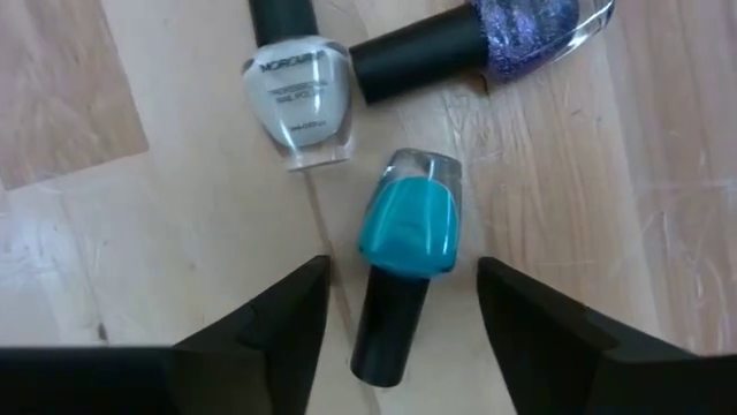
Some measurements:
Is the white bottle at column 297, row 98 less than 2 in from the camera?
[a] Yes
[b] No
[b]
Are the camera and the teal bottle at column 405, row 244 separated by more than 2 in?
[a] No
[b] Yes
[b]
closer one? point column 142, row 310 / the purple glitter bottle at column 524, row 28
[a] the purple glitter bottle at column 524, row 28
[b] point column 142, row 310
[a]
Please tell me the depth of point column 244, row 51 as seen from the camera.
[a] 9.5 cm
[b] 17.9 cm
[a]
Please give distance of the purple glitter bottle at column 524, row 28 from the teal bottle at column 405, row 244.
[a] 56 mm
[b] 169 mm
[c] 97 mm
[a]
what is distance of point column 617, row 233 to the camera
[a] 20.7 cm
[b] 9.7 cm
[b]
